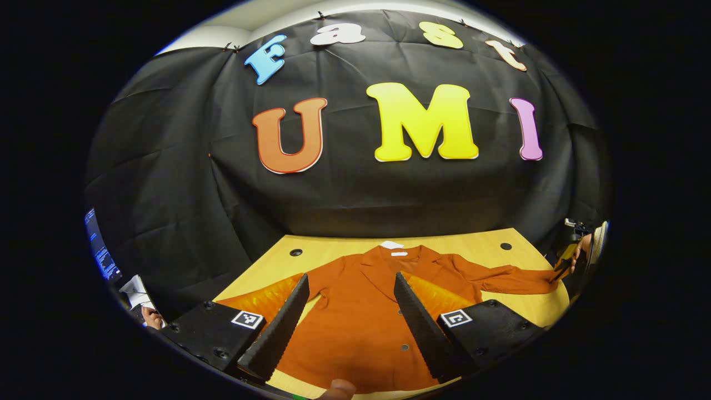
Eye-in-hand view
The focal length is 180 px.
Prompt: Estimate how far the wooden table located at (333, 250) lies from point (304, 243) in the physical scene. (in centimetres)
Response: They're about 15.5 cm apart.

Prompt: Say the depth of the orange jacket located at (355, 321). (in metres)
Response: I'd say 0.307 m.

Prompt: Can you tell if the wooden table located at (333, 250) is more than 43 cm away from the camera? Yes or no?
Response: Yes.

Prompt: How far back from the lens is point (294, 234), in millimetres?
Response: Point (294, 234) sits about 795 mm away.

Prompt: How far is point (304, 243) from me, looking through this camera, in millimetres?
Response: About 734 mm from the camera.

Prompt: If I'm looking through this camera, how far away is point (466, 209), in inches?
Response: It's about 21.8 in away.

